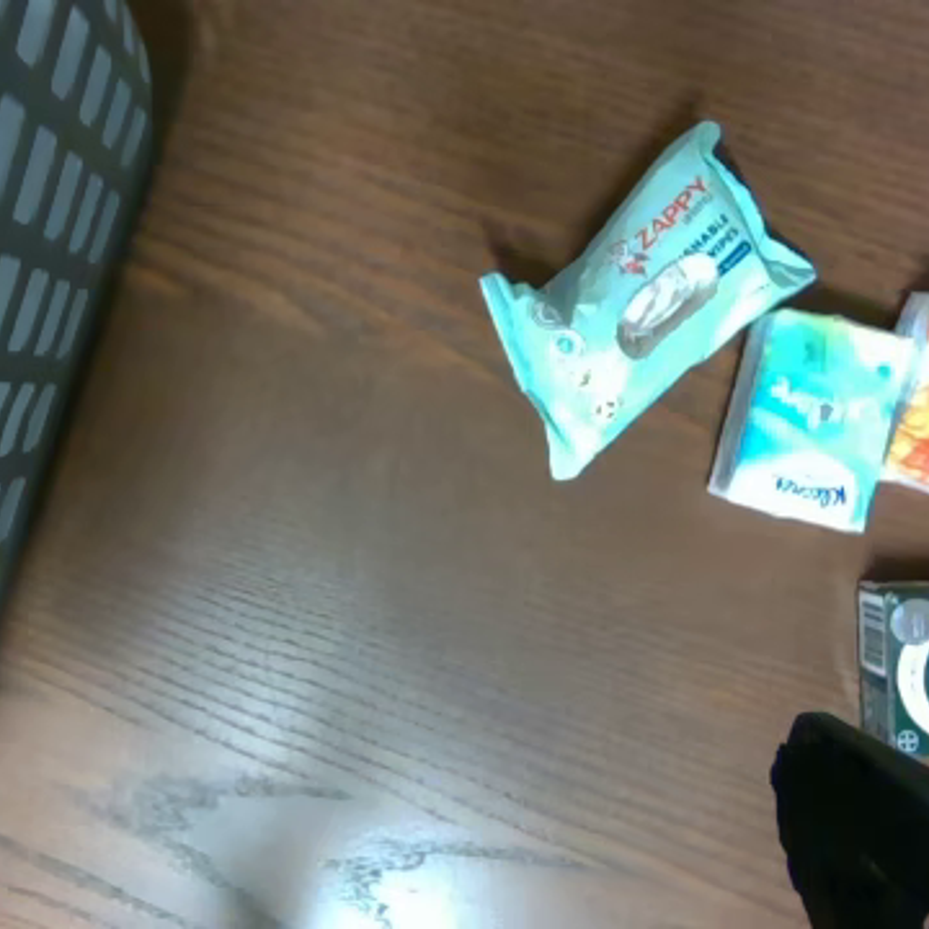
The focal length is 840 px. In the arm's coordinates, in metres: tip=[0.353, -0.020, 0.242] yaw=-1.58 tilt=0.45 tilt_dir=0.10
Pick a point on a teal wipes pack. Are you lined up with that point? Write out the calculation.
Teal wipes pack: at (682, 272)
Spot straight below the gripper: (391, 542)
Gap right in the picture ≈ 0.102 m
Gap up in the picture ≈ 0.102 m
Picture right, in the arm's axes = (cos(yaw), sin(yaw)) = (cos(-1.58), sin(-1.58)) = (-0.009, -1.000)
Picture up, in the arm's axes = (-sin(yaw), cos(yaw)) = (1.000, -0.009)
Move = gap right × picture right + gap up × picture up = 0.102 × (-0.009, -1.000) + 0.102 × (1.000, -0.009) = (0.101, -0.103) m
Target = tip + move = (0.353, -0.020) + (0.101, -0.103) = (0.454, -0.123) m
Distance to move = √(0.101² + (-0.103)²) = 0.144 m
Lined up (within 0.02 m)? 0.144 ≥ 0.02, so no
